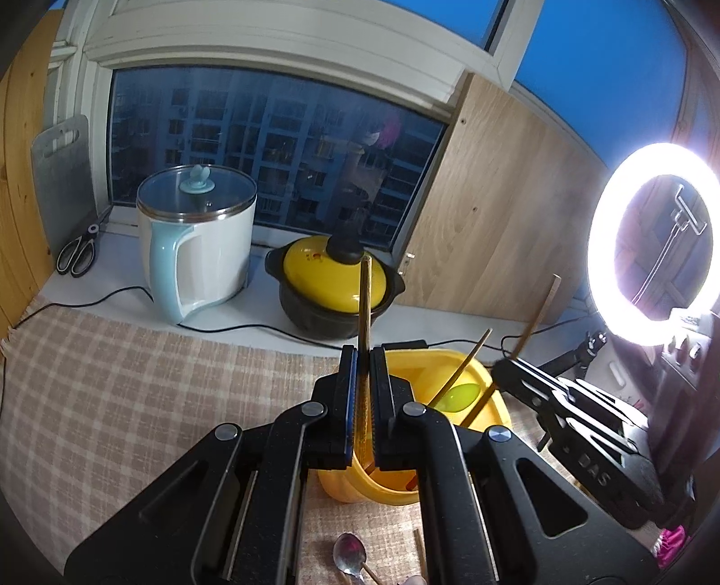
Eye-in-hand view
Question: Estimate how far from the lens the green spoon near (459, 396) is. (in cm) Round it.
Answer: Roughly 23 centimeters.

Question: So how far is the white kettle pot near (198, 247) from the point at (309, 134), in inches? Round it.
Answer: That's roughly 10 inches.

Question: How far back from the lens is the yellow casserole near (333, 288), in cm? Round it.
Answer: I'd say 33 centimeters.

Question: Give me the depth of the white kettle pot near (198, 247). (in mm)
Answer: I'd estimate 268 millimeters.

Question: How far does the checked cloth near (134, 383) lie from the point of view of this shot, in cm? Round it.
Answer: Its depth is about 22 centimeters.

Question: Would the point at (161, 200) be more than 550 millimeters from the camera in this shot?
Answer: no

